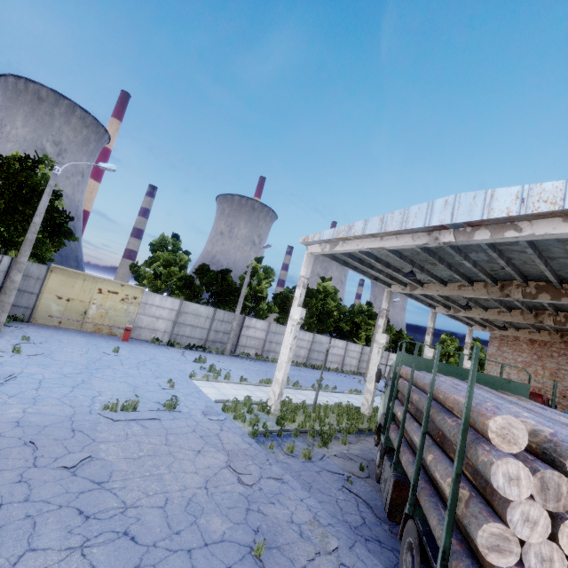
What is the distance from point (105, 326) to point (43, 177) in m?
12.4

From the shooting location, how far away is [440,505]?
381cm

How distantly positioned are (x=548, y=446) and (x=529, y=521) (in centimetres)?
68

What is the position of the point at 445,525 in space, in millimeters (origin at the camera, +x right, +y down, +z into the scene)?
(1703, 2556, 3002)

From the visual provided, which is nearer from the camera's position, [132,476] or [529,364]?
[132,476]

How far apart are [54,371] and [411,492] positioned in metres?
12.6

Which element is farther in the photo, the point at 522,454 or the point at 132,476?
the point at 132,476

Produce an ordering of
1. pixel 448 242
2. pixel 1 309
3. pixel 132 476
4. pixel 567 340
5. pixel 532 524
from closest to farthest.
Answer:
pixel 532 524 → pixel 132 476 → pixel 448 242 → pixel 1 309 → pixel 567 340

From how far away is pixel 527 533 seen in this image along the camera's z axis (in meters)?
2.46

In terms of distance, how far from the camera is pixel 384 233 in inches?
408

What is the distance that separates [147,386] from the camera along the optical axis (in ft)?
39.2

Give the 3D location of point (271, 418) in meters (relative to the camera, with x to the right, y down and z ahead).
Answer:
(-0.54, 5.65, 11.93)

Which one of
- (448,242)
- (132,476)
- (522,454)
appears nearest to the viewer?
(522,454)

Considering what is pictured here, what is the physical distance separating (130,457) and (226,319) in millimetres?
19006

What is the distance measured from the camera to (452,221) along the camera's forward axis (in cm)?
835

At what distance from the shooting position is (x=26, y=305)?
1781 cm

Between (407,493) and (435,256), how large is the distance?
29.5 feet

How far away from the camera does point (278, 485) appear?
7191mm

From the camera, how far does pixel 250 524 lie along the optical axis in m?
5.58

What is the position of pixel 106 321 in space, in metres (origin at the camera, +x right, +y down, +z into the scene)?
(-12.76, 2.70, 20.36)

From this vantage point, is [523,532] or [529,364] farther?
[529,364]

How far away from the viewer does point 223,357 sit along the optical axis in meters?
23.8

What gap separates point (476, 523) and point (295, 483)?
590 centimetres
